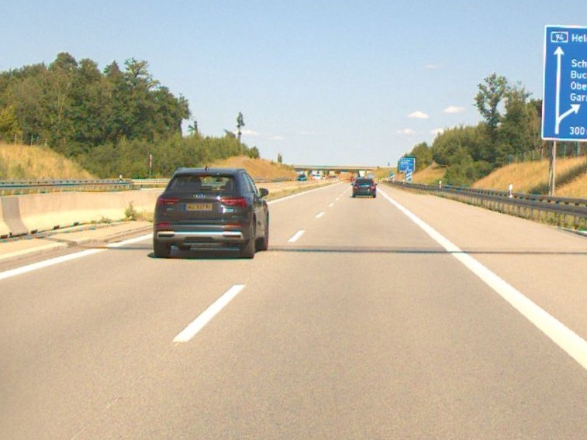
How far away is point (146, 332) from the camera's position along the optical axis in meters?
12.2

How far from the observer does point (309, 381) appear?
937 cm

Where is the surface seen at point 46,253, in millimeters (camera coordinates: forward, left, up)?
(23939, 4606, -591)

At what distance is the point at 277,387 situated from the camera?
9116 mm

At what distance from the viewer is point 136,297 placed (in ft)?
51.7

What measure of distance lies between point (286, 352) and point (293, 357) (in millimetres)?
295

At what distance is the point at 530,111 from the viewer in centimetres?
6375

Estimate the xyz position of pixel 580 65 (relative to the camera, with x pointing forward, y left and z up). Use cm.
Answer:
(6326, -1476, 758)

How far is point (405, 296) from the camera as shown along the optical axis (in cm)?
1612

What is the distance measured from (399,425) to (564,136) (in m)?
57.4

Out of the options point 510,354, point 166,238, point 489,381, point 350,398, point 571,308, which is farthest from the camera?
point 166,238

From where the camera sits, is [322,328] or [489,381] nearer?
[489,381]

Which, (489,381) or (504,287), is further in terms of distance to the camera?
(504,287)

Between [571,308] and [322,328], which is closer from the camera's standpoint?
[322,328]

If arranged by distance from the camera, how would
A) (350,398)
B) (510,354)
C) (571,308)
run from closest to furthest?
(350,398), (510,354), (571,308)

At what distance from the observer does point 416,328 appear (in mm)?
12670

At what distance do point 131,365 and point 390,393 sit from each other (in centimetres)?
247

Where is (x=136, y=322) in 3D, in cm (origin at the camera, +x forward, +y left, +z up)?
(1308, 160, -100)

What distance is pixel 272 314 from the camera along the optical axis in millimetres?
13885

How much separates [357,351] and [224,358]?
1191 millimetres

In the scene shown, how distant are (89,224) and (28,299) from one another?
1749 centimetres

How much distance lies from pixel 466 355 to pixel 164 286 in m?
7.29

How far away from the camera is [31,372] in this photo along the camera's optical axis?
31.9 ft
